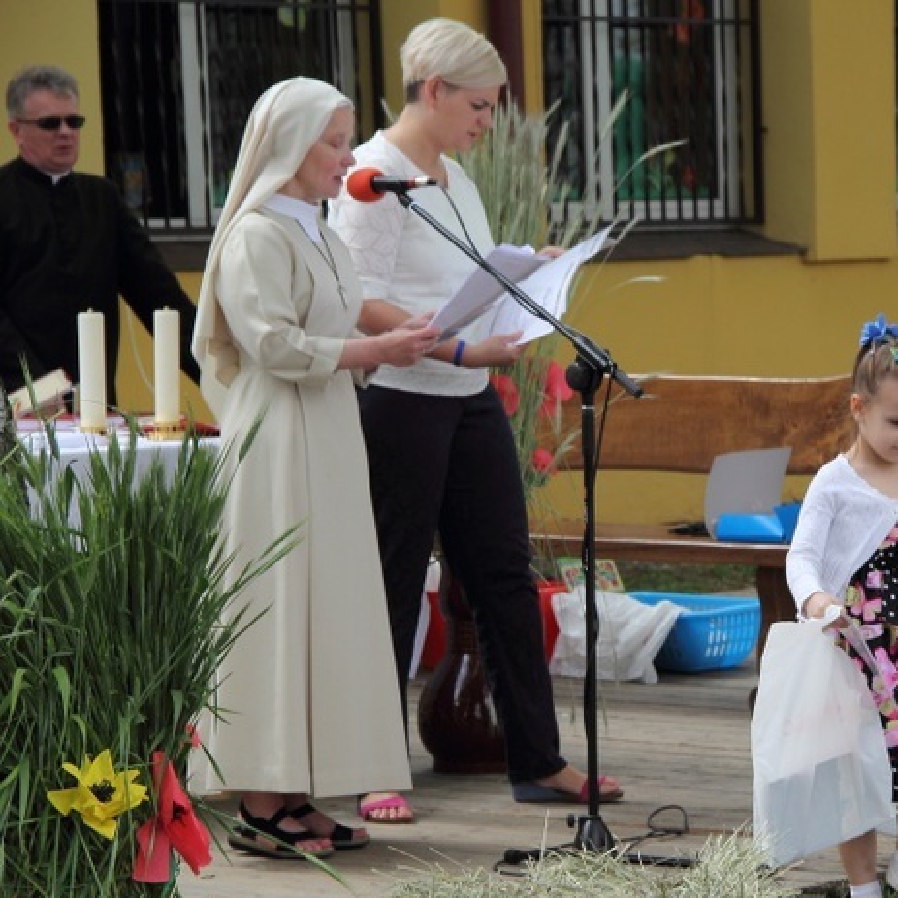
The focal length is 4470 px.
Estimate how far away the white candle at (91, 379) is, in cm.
1087.7
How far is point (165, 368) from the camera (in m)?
10.75
